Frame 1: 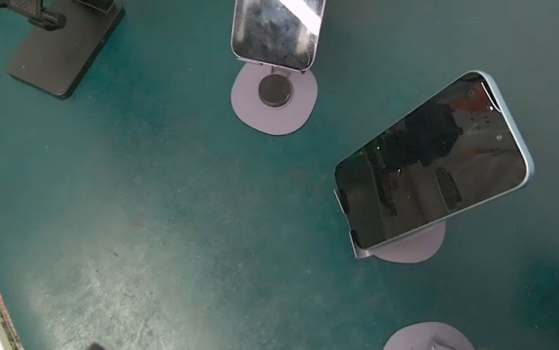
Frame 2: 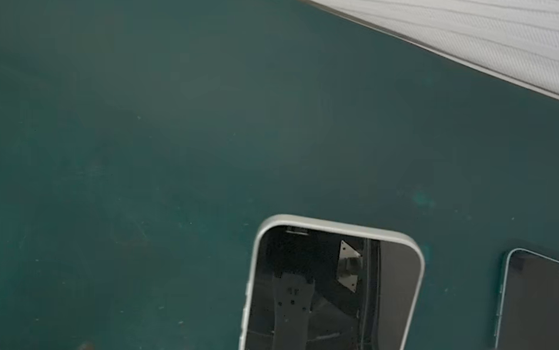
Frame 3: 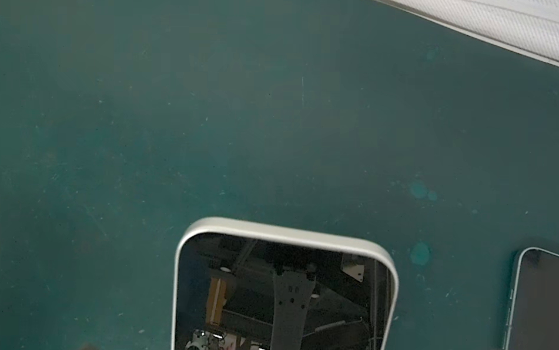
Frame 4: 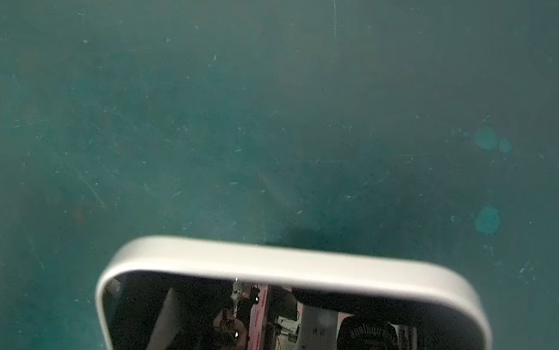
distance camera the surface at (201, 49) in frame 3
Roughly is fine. Approx. 317mm.
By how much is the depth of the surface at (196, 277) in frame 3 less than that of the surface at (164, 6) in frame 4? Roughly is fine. 116mm.
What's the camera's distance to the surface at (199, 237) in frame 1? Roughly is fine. Approx. 353mm.
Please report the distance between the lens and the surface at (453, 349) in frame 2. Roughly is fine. Approx. 308mm.
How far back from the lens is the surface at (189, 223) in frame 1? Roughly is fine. Approx. 356mm.
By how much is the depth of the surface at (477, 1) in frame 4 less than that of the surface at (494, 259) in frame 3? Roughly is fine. 49mm.
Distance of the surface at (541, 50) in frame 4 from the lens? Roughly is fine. Approx. 229mm.
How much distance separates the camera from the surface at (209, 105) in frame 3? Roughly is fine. Approx. 306mm.
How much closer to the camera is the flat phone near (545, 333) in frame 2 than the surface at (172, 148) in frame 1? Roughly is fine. 72mm.
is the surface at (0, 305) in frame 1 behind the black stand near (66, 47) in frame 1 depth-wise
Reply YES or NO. NO.
